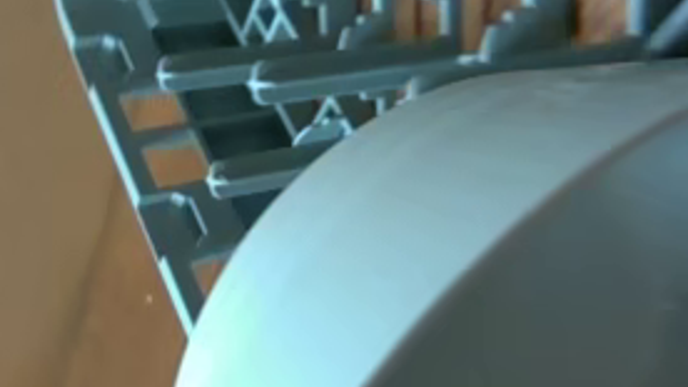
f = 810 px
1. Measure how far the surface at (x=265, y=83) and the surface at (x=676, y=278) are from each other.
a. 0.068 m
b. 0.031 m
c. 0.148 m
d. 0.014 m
c.
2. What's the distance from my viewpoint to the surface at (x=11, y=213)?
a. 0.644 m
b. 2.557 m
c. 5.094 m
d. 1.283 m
a.
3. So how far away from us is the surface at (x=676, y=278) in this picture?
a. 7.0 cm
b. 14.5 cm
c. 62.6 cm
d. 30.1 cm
b.
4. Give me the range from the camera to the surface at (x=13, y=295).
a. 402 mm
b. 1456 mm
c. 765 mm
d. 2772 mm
c.
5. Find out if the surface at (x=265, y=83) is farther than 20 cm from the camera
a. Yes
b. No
a.
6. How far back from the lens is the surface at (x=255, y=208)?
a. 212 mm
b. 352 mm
b.
